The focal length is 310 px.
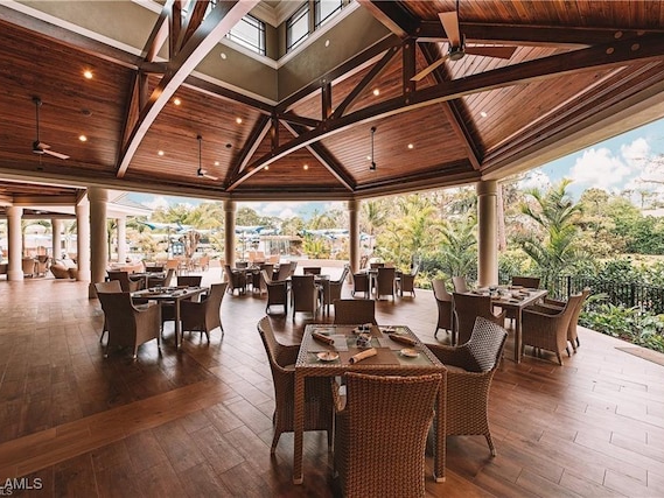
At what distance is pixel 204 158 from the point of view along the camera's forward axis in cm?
954

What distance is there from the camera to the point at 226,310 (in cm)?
750

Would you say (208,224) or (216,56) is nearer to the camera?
(216,56)

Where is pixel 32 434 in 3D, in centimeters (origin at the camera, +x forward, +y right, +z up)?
(273, -262, -162)

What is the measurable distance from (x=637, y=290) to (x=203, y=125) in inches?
407

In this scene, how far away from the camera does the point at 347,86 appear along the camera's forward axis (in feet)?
22.0

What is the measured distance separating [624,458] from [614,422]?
23.0 inches

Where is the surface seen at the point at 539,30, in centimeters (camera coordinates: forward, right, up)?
(374, 253, 265)

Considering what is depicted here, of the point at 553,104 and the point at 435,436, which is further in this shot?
the point at 553,104

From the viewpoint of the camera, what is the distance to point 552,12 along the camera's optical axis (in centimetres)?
348

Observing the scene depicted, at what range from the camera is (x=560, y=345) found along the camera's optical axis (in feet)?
13.6

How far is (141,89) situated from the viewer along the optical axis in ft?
19.3

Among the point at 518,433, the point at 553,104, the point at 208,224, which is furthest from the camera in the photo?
the point at 208,224

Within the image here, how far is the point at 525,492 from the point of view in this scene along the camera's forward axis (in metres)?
2.05

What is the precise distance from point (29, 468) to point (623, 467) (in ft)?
14.4

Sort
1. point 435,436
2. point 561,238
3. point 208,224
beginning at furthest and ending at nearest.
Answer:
point 208,224 > point 561,238 > point 435,436

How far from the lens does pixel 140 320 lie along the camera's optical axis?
446 centimetres

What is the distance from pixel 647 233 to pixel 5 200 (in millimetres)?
22864

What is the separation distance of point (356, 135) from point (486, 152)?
3.33 meters

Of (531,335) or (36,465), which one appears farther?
(531,335)

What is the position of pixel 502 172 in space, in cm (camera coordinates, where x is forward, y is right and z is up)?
(709, 393, 177)

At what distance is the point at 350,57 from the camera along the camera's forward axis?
5706 mm

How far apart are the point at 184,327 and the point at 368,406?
432cm
